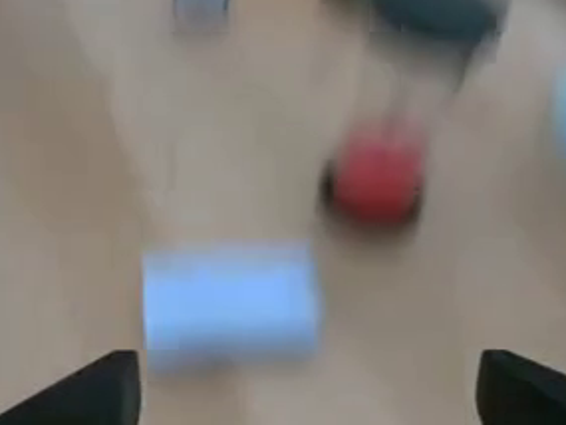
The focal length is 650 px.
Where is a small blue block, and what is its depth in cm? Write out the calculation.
Pixel: (231, 294)
Endpoints: (143, 313), (319, 299)
Apparent size = sqrt((319 - 143)^2 + (313 - 299)^2) = 177 px
True size ≈ 6.3 cm
Depth = focal length * true size / apparent size = 650 * 6.3 / 177 = 23.1 cm
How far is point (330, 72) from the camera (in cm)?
33.6
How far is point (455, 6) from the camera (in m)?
0.206
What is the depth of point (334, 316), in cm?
25.1
